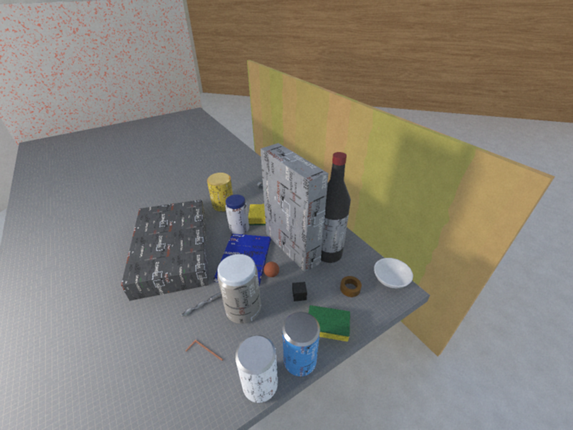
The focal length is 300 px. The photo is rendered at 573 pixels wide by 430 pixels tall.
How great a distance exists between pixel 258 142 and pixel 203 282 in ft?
4.968

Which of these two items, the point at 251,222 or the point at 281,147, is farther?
the point at 251,222

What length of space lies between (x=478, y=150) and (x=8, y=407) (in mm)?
1212

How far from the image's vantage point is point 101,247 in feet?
2.796

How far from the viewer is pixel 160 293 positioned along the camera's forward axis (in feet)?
2.354

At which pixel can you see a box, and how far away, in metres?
(167, 251), 0.755 metres

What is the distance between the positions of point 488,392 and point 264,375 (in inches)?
45.68

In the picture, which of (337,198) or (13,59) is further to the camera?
(13,59)

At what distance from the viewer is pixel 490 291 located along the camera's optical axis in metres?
1.532

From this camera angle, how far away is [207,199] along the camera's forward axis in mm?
1034

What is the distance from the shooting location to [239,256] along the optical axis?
0.621 metres

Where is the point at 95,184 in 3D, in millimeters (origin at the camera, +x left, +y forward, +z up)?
(722, 1118, 115)

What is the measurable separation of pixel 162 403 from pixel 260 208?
0.563 meters

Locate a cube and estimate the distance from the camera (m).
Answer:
[299,291], 0.688 m

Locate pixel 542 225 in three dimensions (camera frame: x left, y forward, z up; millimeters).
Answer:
(-1676, 1934, -68)

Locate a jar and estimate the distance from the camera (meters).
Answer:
(237, 214), 0.835 meters

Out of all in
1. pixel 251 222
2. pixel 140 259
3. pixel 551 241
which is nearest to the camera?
pixel 140 259

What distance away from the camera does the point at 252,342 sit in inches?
19.59

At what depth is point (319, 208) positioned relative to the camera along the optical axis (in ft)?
2.193

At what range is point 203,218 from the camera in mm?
872
